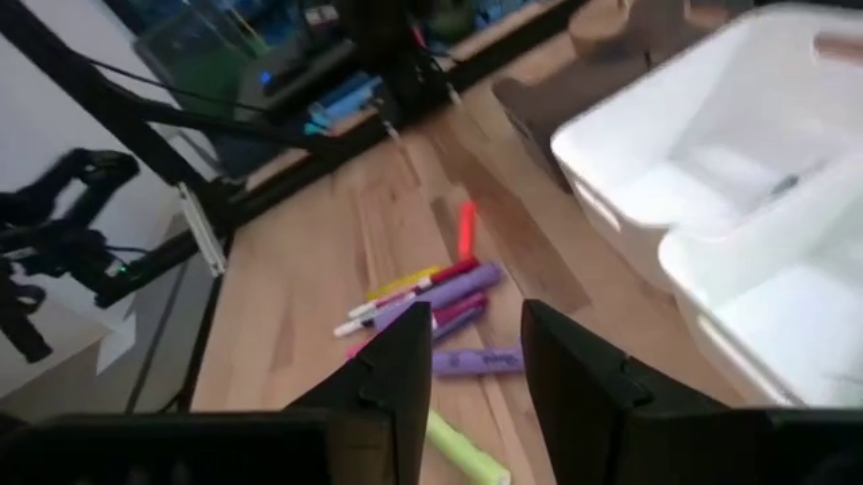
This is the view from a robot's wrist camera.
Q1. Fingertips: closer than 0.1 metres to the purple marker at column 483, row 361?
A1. no

